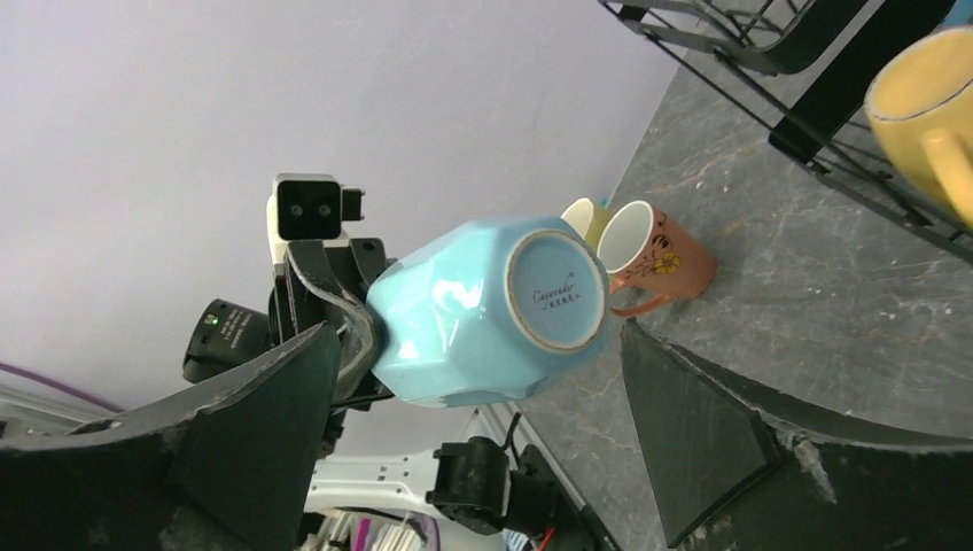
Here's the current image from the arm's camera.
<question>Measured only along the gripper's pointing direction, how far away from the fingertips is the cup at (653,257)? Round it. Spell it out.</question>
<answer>Nine inches.</answer>
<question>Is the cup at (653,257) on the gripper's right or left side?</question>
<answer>Right.</answer>
